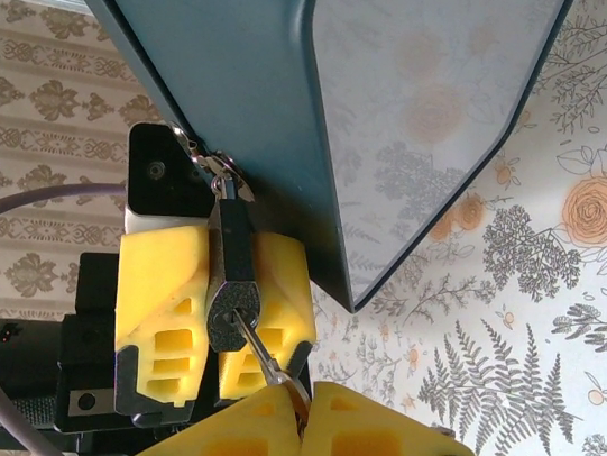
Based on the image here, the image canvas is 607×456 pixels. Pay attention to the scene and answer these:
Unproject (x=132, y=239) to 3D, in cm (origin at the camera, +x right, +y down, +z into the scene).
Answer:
(-4.9, 0.3, 12.4)

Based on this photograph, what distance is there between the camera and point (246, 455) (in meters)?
0.071

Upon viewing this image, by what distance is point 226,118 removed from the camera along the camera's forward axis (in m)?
0.103

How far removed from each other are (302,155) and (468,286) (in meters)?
0.296

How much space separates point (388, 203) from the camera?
5.29 inches

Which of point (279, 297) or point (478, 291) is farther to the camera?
point (478, 291)

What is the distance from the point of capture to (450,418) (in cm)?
34.9

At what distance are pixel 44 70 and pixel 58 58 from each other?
0.098ft

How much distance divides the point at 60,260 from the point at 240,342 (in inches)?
26.62

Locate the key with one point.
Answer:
(266, 358)

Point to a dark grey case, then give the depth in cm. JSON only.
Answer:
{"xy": [268, 106], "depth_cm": 8.1}

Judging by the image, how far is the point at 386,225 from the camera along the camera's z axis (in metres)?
0.146

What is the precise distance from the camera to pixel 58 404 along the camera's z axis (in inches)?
6.18

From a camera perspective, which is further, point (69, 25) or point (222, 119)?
point (69, 25)

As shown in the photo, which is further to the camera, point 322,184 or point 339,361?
point 339,361

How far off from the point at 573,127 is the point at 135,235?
0.876 feet

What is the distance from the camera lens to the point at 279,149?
9.4cm

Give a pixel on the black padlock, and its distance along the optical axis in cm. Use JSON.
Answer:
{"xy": [232, 297], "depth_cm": 10.2}

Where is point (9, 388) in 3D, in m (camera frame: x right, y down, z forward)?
(-0.140, 0.076, 0.201)

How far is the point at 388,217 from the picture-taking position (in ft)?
0.469
